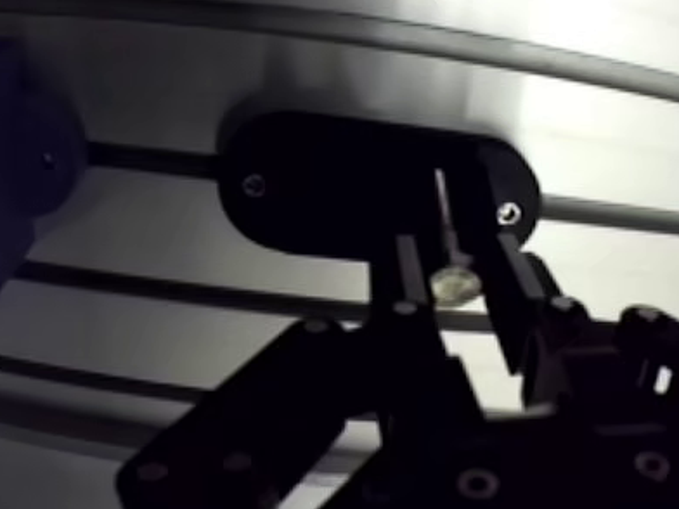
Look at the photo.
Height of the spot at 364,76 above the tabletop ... 0.0 centimeters.
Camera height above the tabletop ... 19.7 centimeters.
